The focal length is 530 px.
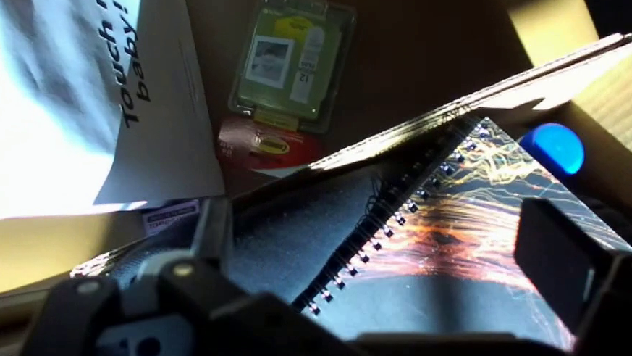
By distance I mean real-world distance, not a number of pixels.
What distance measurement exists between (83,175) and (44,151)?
2.7cm

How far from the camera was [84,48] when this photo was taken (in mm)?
309

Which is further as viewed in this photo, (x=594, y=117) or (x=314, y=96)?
(x=314, y=96)

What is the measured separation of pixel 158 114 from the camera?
0.393 metres

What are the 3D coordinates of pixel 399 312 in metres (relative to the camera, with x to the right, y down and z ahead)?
(0.041, 0.066, 0.267)

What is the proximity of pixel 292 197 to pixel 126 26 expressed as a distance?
204mm

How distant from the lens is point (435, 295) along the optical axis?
0.269 metres

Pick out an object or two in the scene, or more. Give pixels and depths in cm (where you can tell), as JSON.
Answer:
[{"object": "clear package", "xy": [295, 59]}, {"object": "blue cap", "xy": [559, 149], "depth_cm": 29.9}]

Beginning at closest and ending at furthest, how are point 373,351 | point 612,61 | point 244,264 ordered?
point 373,351 < point 244,264 < point 612,61

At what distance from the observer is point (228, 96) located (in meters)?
0.524

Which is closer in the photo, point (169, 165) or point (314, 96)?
point (169, 165)

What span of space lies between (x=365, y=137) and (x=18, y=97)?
340mm

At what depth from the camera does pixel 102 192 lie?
0.297m

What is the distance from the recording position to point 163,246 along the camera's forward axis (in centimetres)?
23.8

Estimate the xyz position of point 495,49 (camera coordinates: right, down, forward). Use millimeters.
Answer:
(183, -132, 558)

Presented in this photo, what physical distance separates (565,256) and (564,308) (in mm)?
13

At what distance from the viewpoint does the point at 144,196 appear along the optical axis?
34.3 cm

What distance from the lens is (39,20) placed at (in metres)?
0.275
